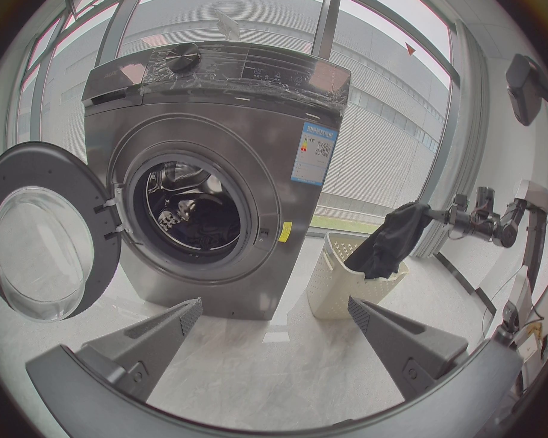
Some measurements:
(1) Tell me the distance between the point at (343, 314) and the point at (128, 224). Answer in millimeters. Answer in JSON.
Solution: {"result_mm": 894}
(2) The point at (318, 248) vs the point at (321, 139): is the first one nearer the camera? Answer in JSON.
Solution: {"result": false}
(3) quick check: the point at (128, 224) or the point at (343, 314) closer to cam? Answer in JSON.
Solution: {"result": "point at (128, 224)"}
(4) What's the depth of the point at (242, 185) in this frame? Answer in millimeters. Answer in JSON.
Solution: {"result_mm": 302}
